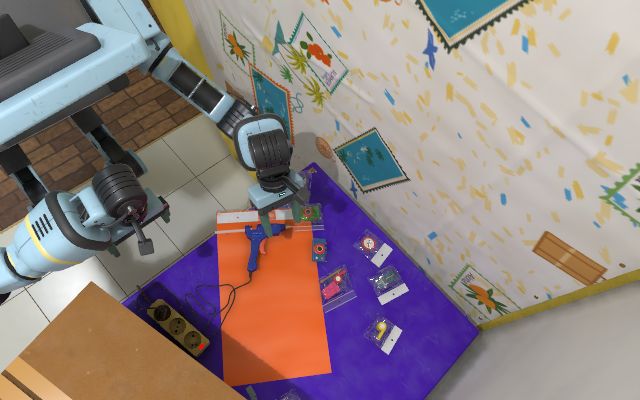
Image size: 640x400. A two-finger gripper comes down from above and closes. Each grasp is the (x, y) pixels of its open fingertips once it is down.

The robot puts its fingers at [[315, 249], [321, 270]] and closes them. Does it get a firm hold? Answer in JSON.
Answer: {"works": false, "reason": "finger_hits_object"}

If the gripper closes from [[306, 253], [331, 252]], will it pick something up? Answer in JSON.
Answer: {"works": true}

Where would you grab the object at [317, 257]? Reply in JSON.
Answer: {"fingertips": [[307, 248], [330, 250]]}

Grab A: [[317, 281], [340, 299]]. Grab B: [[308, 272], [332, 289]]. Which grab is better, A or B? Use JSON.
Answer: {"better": "A", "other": "finger_hits_object"}

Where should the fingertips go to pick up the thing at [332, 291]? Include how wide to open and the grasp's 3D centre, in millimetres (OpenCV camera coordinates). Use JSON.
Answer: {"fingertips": [[320, 271], [339, 301]], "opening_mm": 86, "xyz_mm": [25, 216, 1122]}

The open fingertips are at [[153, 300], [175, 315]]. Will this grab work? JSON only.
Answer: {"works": true}

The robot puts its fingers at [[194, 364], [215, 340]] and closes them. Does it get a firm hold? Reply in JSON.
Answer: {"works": false, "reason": "off_balance"}

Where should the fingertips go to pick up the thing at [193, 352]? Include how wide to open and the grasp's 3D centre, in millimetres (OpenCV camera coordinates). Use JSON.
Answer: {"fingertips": [[167, 339], [189, 316]], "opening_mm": 66, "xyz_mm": [-318, 289, 1016]}

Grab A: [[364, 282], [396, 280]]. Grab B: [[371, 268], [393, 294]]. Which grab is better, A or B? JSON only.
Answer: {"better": "B", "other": "slips"}

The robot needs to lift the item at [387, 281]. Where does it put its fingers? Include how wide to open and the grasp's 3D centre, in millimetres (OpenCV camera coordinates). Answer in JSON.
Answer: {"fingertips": [[380, 265], [390, 288]], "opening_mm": 65, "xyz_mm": [169, 198, 1160]}

